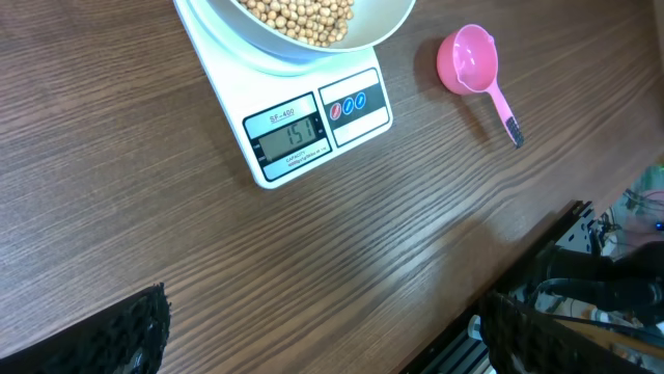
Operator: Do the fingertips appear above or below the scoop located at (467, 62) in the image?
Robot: below
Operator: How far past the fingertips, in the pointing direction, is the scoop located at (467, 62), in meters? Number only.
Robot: 0.345
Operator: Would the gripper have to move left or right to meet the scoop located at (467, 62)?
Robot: right
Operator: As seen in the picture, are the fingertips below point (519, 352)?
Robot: no
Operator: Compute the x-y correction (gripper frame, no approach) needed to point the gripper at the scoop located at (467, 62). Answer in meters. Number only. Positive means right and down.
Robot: 0.156, -0.031
